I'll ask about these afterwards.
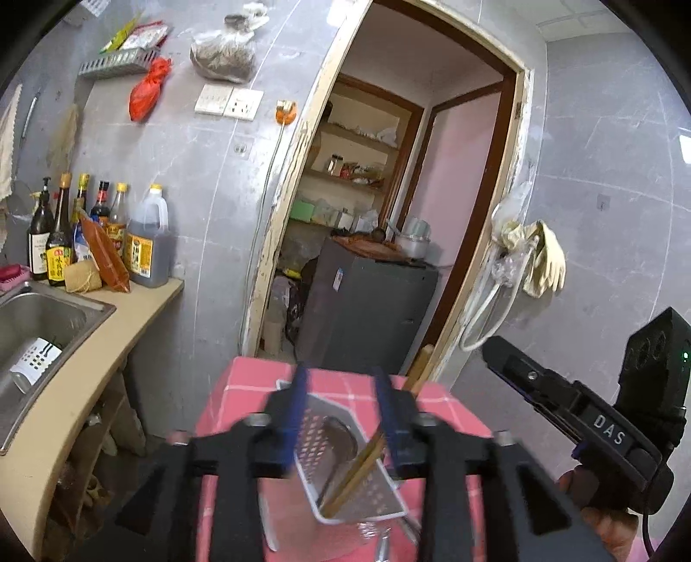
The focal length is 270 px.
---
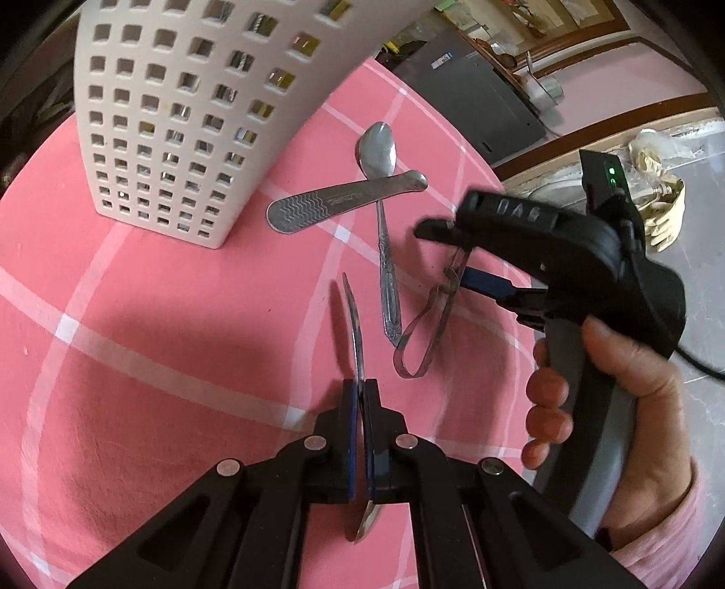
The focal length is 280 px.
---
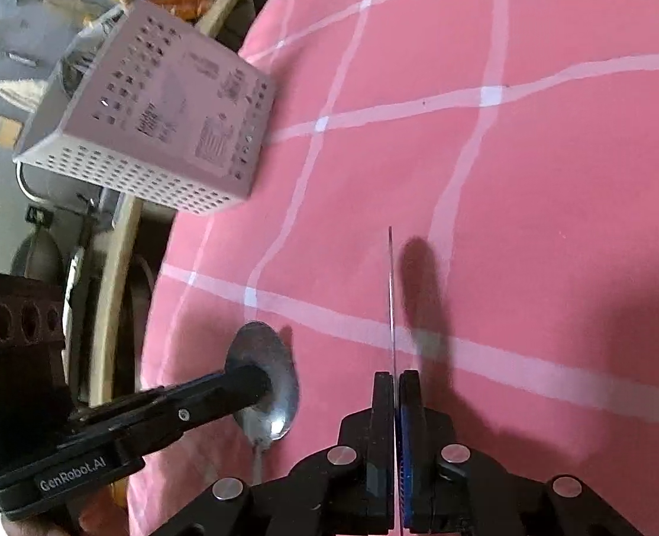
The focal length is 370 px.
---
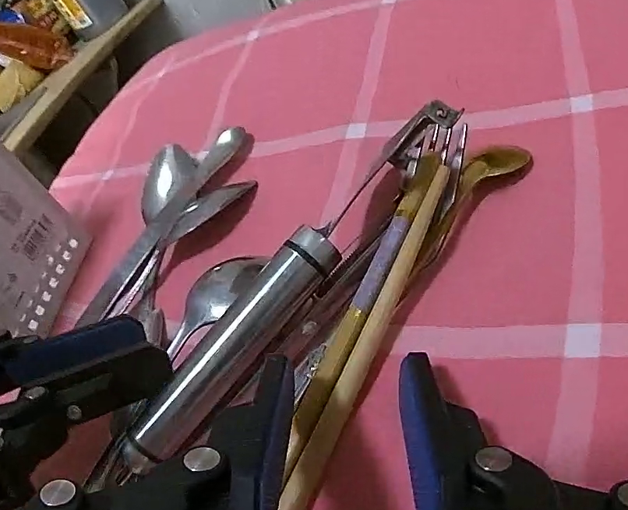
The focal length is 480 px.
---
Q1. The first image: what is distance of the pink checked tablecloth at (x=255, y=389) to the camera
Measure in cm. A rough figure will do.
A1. The camera is 39 centimetres from the pink checked tablecloth at (x=255, y=389).

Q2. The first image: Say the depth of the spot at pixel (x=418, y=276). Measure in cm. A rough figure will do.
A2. Estimated at 127 centimetres.

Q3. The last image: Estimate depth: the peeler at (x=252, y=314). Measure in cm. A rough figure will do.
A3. Roughly 14 centimetres from the viewpoint.

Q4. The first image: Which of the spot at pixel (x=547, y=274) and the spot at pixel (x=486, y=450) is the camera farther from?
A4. The spot at pixel (x=547, y=274), I'd say.

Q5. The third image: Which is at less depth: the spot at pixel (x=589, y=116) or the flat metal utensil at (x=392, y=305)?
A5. Looks like the spot at pixel (x=589, y=116).

